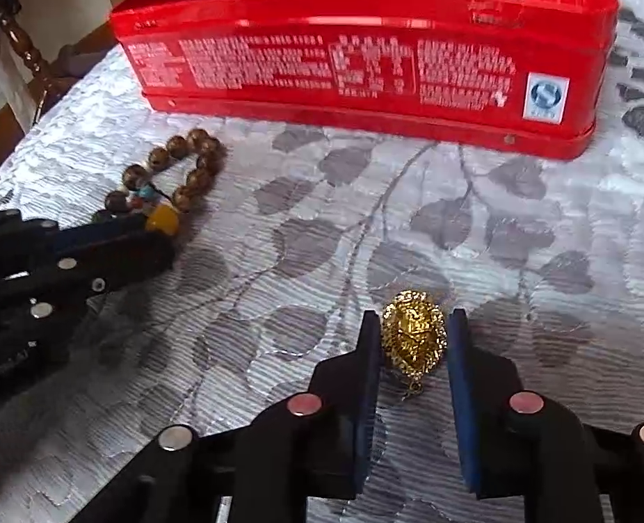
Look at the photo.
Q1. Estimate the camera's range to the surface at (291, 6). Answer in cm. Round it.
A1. About 14 cm

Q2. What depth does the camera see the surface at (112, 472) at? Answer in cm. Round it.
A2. About 12 cm

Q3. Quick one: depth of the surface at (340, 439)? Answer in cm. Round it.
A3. About 8 cm

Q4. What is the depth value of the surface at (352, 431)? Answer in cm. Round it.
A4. About 8 cm

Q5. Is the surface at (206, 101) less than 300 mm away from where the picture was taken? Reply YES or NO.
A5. YES

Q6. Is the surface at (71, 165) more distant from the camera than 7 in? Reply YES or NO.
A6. YES

